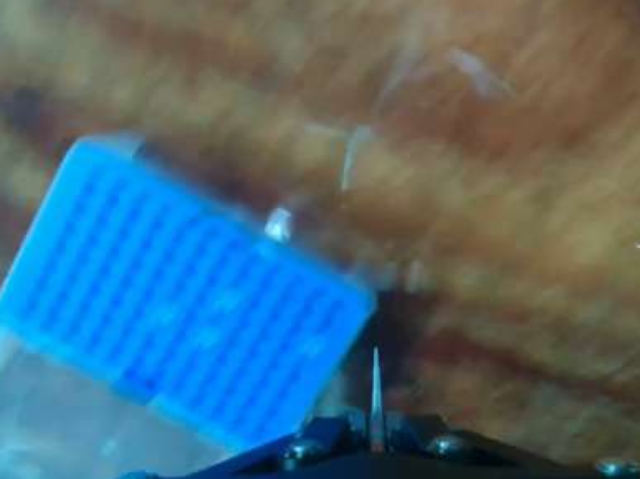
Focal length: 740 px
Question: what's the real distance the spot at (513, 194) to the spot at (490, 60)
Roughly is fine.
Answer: 0.05 m

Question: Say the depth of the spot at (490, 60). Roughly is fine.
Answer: 0.28 m

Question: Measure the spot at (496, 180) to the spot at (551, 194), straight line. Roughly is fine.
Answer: 0.02 m

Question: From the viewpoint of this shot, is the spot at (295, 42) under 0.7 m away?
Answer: Yes

